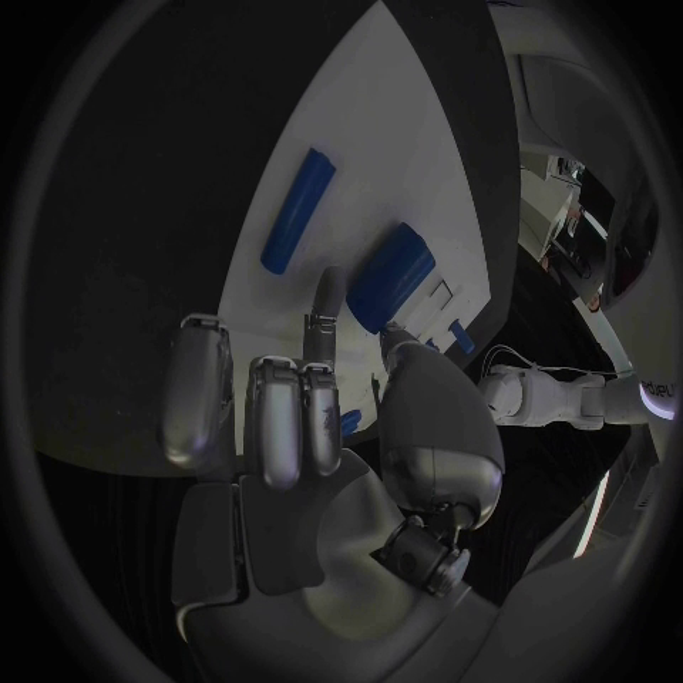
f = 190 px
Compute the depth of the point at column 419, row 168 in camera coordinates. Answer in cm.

9 cm

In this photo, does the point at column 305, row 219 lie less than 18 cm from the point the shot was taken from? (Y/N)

Y

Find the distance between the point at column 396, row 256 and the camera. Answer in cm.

11 cm

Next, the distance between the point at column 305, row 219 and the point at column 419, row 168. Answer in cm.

8 cm

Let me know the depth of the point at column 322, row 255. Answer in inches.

4 in

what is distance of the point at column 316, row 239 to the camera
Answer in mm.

102 mm

